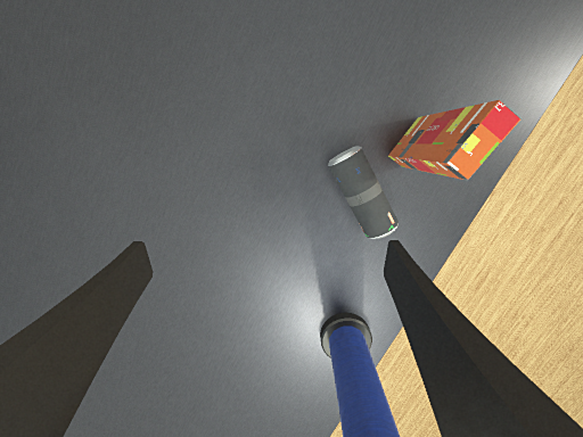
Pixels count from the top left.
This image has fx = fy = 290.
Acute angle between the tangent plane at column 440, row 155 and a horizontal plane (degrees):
90
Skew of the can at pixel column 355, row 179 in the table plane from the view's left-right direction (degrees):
60
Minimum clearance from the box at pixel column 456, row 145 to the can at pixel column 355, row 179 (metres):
0.035
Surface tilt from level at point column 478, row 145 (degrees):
0
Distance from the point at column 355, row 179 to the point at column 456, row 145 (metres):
0.142
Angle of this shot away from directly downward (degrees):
14
